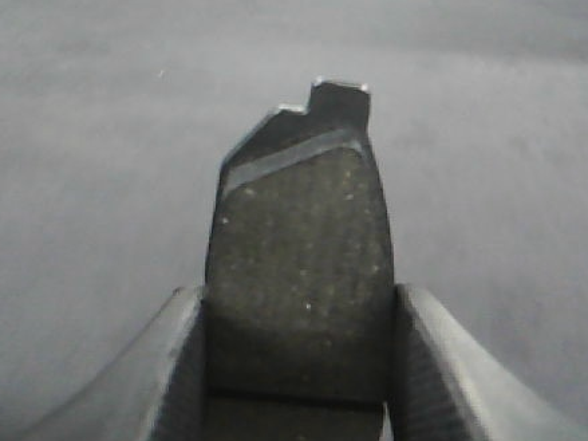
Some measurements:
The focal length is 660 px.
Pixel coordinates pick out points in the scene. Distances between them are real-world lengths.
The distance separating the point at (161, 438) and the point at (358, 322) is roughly 4.7 centimeters.
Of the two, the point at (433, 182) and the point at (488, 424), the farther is the point at (433, 182).
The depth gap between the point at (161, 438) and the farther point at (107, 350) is 38.1 centimeters.
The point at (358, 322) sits 12.3 centimeters from the camera.
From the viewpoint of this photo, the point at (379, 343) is 12.4 centimeters away.
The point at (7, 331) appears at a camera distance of 48.1 centimeters.
